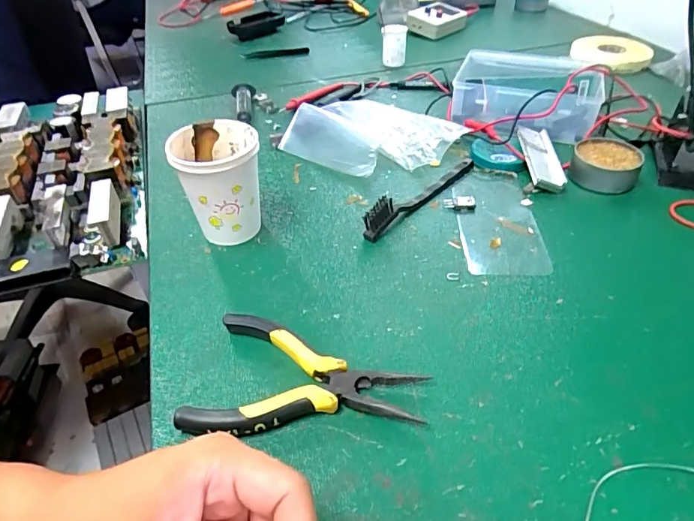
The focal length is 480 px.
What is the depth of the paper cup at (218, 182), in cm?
41.5
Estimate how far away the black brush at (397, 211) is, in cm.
45.8
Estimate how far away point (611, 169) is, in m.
0.474
